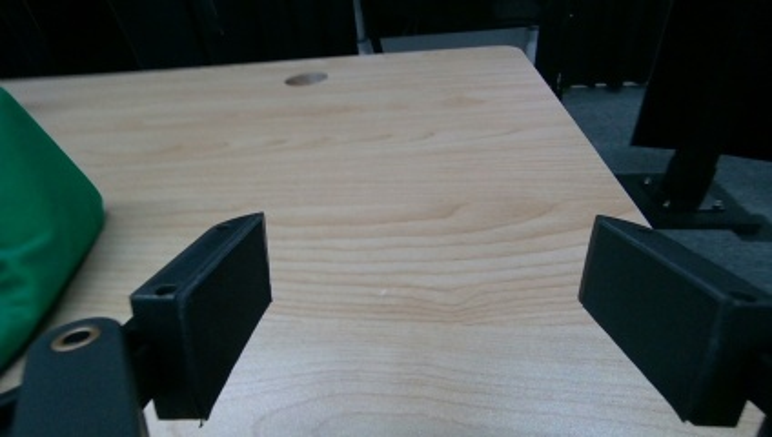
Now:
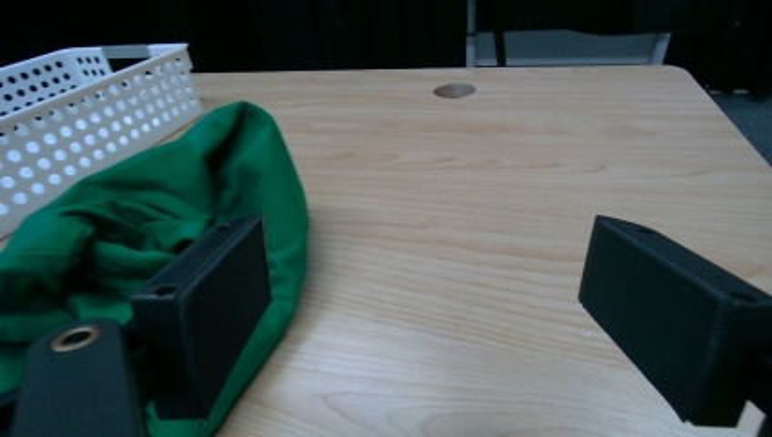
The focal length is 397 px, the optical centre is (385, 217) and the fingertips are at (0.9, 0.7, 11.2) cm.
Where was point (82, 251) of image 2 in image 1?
out of view
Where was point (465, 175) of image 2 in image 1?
[294, 155]
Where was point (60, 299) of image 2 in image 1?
out of view
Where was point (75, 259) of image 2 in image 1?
out of view
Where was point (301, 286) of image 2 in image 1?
[64, 289]
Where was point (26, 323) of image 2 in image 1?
out of view
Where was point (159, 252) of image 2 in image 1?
out of view
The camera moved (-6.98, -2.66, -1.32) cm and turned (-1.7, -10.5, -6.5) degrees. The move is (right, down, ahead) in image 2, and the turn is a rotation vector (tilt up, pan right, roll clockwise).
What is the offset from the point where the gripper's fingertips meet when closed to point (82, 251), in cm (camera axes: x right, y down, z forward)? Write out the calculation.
In image 1: out of view, so can't triangulate
Depth by eye ≈ 16.2 cm
Right of the camera = (x - centre x) × depth / focal length = (82 - 385) × 16.2 / 397 = -12.4 cm
Down from the camera = (y - centre y) × depth / focal length = (251 - 217) × 16.2 / 397 = 1.4 cm
Offset = (right, down, depth) - fingertips = (-12.4, 1.4, 16.2) - (0.9, 0.7, 11.2) = (-13.3, 0.7, 5.0) cm
Is that point where the fingertips would close? no
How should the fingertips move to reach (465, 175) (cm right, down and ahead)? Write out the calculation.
In image 1: (294, 155)
Lens distortion: small
Corrected for the turn = (294, 155) rotated by (1.7, 10.5, 6.5) degrees = (376, 139)
Shift in x = 376 - 465 = -89 px
Pixels from centre = 376 - 385 = -9 px
Depth = (focal length × move right - pixels from centre × move ahead) / shift = (397 × (-6.98) - (-9) × (-1.32)) / (-89) = (-2771.06 - 11.88) / (-89) = -2782.94 / (-89) = 31.3 cm
Right of the camera = (x - centre x) × depth / focal length = (465 - 385) × 31.3 / 397 = 6.3 cm
Down from the camera = (y - centre y) × depth / focal length = (175 - 217) × 31.3 / 397 = -3.3 cm
Offset = (right, down, depth) - fingertips = (6.3, -3.3, 31.3) - (0.9, 0.7, 11.2) = (5.4, -4.0, 20.1) cm
Is that point where the fingertips would close? no
